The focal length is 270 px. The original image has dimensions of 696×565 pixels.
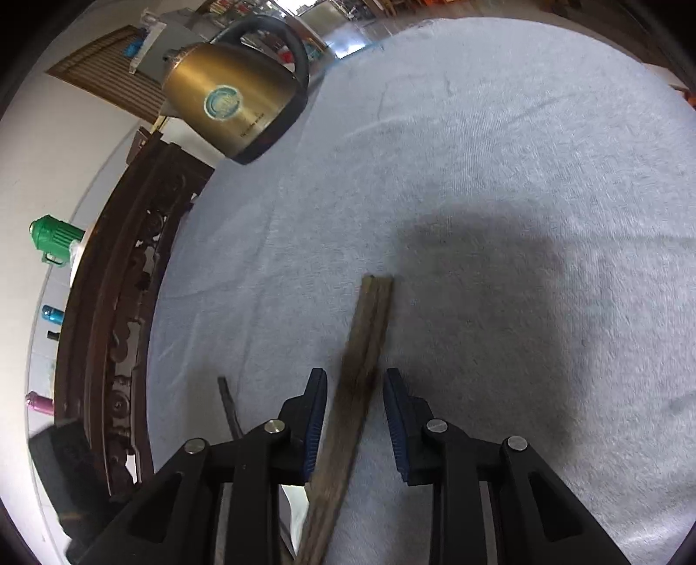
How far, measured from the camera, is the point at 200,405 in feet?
0.742

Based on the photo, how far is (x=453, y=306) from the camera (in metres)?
0.117

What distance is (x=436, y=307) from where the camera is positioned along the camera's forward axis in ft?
0.397

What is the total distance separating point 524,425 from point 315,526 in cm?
12.8

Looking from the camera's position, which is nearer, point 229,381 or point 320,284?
point 320,284

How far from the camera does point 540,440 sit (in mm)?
78

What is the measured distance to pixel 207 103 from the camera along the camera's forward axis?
0.834ft

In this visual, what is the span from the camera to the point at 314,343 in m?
0.158

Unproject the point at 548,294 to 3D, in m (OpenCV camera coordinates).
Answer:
(0.084, -0.005, 0.091)

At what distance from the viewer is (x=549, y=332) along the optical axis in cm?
8.8

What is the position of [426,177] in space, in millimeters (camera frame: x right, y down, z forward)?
(44, -76, 142)

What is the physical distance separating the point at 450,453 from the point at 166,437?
1.277 feet

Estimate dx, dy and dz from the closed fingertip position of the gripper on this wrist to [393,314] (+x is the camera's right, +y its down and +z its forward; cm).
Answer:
(1.9, -3.1, 0.4)

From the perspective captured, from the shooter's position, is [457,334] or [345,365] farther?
[345,365]

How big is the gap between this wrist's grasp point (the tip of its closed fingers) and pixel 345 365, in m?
0.014

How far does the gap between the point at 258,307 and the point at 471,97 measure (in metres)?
0.233

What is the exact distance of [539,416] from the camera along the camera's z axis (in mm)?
81

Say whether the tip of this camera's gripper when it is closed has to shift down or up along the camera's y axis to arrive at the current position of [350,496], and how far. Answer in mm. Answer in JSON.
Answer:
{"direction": "down", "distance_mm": 67}

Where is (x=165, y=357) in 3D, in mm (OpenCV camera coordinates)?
(-279, 80, 322)

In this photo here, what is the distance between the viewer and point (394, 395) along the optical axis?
3.85 inches

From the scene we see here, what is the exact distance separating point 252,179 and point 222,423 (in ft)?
0.895

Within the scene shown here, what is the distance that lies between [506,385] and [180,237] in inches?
21.36

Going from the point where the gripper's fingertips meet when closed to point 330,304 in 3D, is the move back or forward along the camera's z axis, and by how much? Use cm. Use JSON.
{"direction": "forward", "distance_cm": 2.9}

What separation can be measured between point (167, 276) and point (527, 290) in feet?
1.738

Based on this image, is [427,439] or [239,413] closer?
[427,439]

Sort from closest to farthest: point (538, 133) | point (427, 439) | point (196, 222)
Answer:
point (427, 439)
point (538, 133)
point (196, 222)

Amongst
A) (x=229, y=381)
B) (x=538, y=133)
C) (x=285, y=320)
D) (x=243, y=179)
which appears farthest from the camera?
(x=243, y=179)
